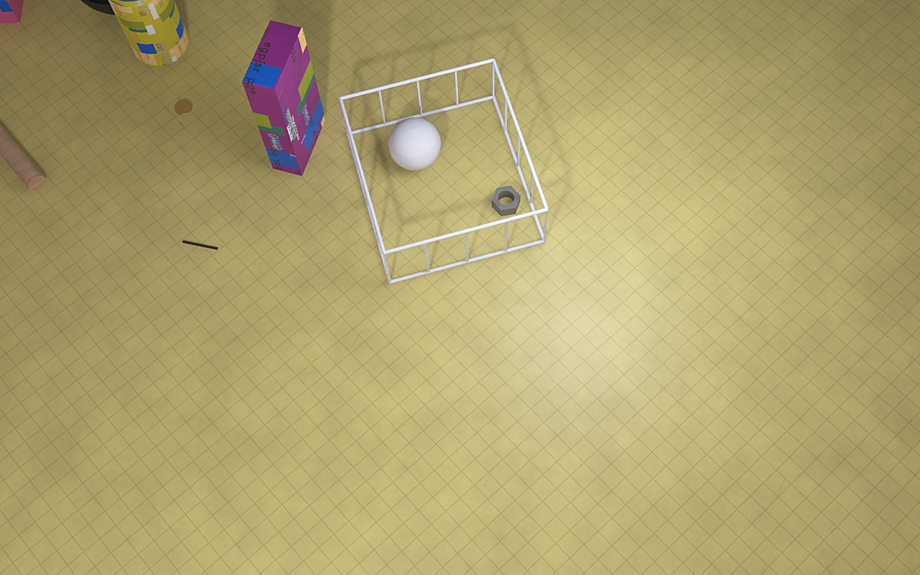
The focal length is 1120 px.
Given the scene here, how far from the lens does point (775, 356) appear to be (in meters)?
1.32

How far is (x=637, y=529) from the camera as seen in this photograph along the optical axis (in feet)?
4.08

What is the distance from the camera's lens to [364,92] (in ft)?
4.56

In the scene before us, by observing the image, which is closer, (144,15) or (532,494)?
(532,494)

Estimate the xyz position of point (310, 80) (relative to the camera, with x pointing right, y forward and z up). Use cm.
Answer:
(-18.4, 137.6, 25.4)

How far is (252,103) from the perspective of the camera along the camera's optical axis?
1309 mm

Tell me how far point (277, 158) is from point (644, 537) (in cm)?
64.3

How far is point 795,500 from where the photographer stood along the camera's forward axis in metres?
1.25

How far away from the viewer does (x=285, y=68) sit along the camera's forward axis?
128.2 centimetres

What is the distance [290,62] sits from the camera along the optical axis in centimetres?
129.0

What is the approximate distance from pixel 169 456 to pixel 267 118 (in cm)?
41.2

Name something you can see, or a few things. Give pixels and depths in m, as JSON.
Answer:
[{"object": "box", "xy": [284, 97], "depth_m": 1.304}, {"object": "ball", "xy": [414, 144], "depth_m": 1.387}]

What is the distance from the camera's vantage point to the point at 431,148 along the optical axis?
54.98 inches

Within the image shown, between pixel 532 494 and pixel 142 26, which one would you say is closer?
pixel 532 494

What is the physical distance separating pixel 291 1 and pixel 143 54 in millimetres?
217

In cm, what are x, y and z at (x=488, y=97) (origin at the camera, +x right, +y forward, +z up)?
(3.7, 147.9, 25.1)

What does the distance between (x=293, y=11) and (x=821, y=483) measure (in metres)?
0.92

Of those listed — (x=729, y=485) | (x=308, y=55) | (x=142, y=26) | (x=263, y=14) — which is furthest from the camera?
(x=263, y=14)
